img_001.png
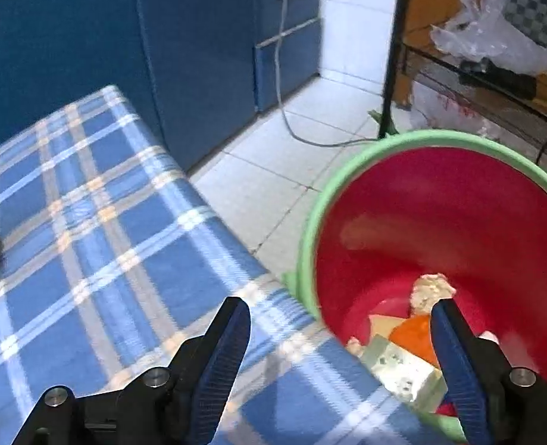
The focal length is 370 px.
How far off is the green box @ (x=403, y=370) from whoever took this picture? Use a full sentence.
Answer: The distance between the lens and the green box @ (x=403, y=370) is 34.6 centimetres.
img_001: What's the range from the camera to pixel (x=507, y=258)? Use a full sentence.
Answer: The picture puts pixel (x=507, y=258) at a depth of 33.0 centimetres.
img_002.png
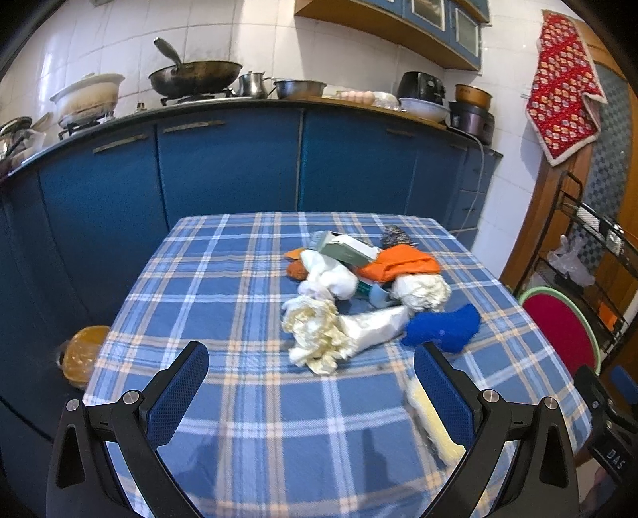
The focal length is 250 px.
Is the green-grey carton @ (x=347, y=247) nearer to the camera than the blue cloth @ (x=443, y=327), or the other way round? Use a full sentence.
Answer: Of the blue cloth @ (x=443, y=327) and the green-grey carton @ (x=347, y=247), the camera is closer to the blue cloth.
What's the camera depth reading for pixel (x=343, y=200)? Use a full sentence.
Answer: Pixel (x=343, y=200) has a depth from the camera of 77.3 centimetres.
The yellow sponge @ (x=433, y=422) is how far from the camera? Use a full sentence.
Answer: The yellow sponge @ (x=433, y=422) has a depth from the camera of 14.5 centimetres.
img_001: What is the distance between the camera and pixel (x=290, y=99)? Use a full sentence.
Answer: The distance from the camera to pixel (x=290, y=99) is 132.0 centimetres.
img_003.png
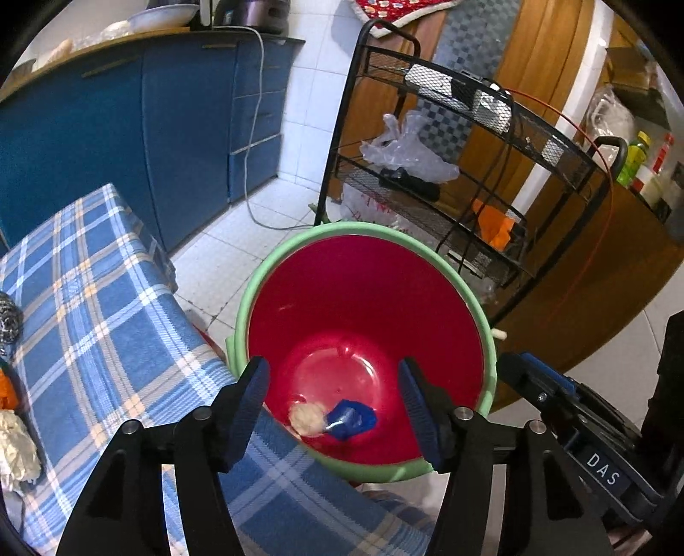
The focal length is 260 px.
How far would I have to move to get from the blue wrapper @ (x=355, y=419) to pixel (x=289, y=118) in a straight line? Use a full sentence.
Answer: The distance of the blue wrapper @ (x=355, y=419) from pixel (x=289, y=118) is about 127.8 centimetres.
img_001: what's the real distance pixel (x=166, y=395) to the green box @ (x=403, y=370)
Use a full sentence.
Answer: As the crow flies, pixel (x=166, y=395) to the green box @ (x=403, y=370) is 33.4 centimetres.
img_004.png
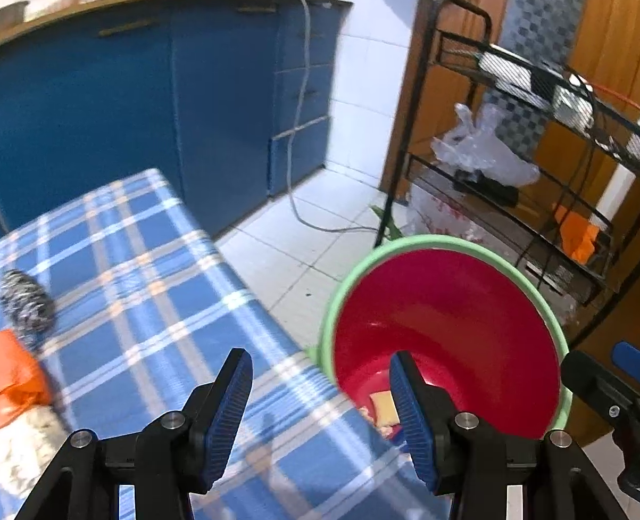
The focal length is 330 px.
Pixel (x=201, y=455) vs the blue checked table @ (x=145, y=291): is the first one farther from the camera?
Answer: No
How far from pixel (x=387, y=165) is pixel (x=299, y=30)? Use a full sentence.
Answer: As the crow flies, pixel (x=299, y=30) to pixel (x=387, y=165) is 66.2 centimetres.
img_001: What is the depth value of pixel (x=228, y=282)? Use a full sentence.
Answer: By my estimate, pixel (x=228, y=282) is 20.1 centimetres from the camera.
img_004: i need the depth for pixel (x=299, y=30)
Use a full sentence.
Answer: The distance between the lens and pixel (x=299, y=30) is 87.9 centimetres.
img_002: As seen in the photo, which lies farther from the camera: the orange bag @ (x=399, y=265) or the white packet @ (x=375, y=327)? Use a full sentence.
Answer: Seen from the camera, of the orange bag @ (x=399, y=265) and the white packet @ (x=375, y=327) the further one is the orange bag.
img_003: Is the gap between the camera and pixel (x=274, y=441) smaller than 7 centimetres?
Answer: No
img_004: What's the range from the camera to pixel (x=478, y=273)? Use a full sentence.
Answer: Pixel (x=478, y=273) is at a depth of 33.2 centimetres.
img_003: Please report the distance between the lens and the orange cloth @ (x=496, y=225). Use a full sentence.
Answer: Relative to the camera, the orange cloth @ (x=496, y=225) sits at a depth of 43.0 centimetres.
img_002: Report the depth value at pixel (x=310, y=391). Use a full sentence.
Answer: Relative to the camera, pixel (x=310, y=391) sits at a depth of 18.8 centimetres.
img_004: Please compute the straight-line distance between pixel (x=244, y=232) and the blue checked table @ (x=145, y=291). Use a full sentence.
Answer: As the crow flies, pixel (x=244, y=232) to the blue checked table @ (x=145, y=291) is 91.7 centimetres.
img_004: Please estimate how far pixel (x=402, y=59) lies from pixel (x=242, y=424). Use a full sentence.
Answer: Between pixel (x=402, y=59) and pixel (x=242, y=424), the distance is 125.3 centimetres.
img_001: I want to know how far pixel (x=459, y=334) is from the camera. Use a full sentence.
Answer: The distance between the lens and pixel (x=459, y=334) is 8.9 centimetres.
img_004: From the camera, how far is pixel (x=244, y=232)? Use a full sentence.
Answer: Pixel (x=244, y=232) sits 113.5 centimetres from the camera.
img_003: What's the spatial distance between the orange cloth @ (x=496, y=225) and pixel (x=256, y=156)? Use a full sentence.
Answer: The estimated distance from pixel (x=256, y=156) to the orange cloth @ (x=496, y=225) is 103.0 centimetres.
